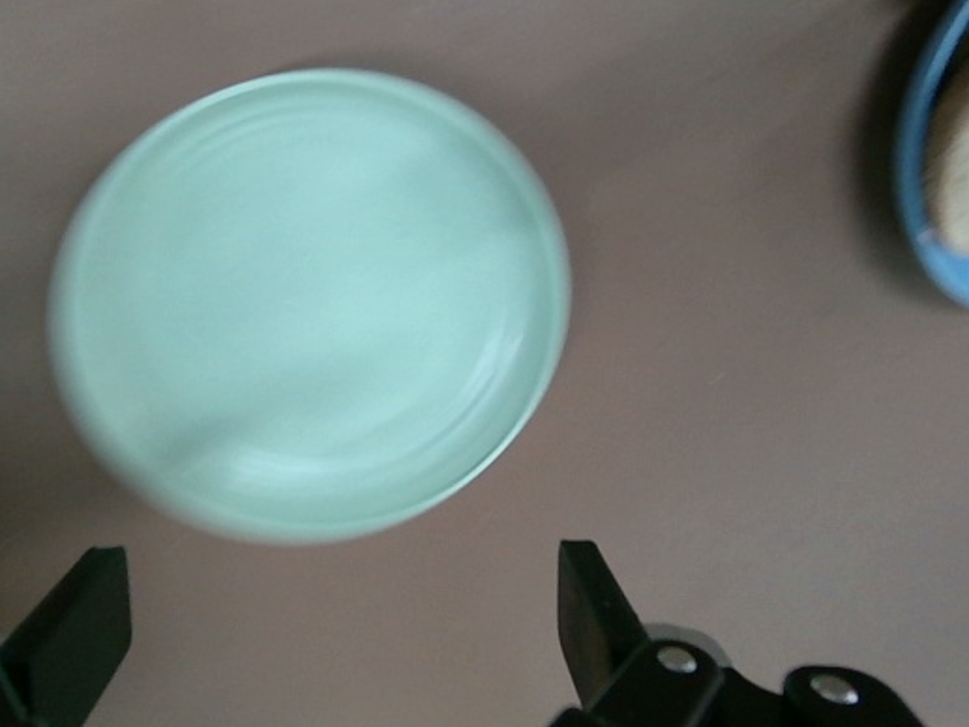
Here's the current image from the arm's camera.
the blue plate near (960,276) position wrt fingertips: 29.0cm right / 4.9cm up / 19.7cm forward.
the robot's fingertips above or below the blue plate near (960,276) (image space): Below.
